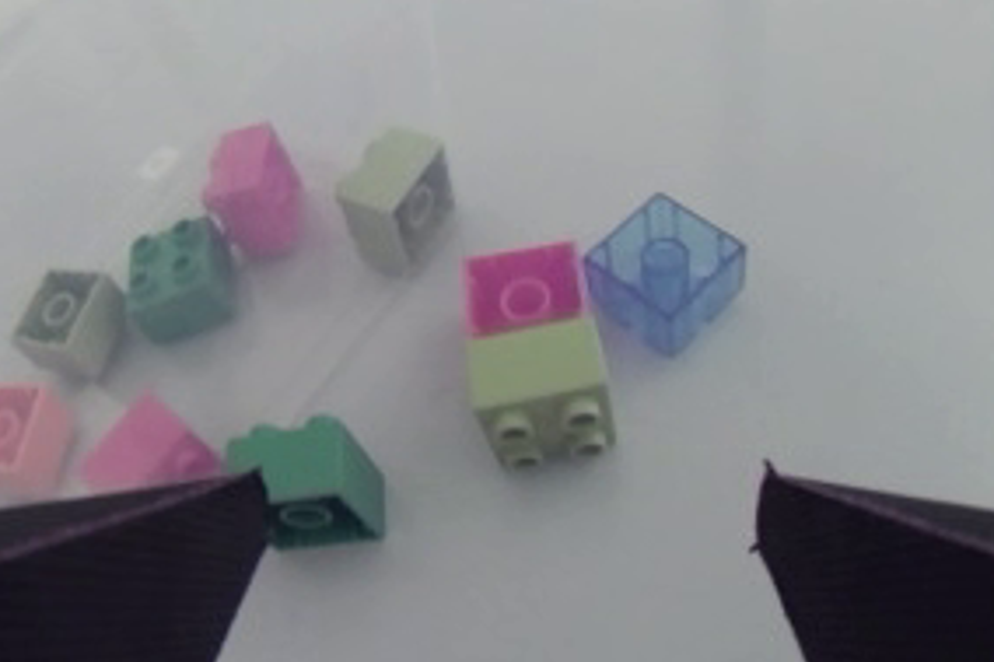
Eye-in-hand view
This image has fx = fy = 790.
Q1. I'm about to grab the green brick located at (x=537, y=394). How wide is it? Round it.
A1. 3 centimetres.

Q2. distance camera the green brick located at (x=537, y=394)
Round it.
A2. 18 centimetres.

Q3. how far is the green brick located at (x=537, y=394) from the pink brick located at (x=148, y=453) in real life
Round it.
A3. 9 centimetres.

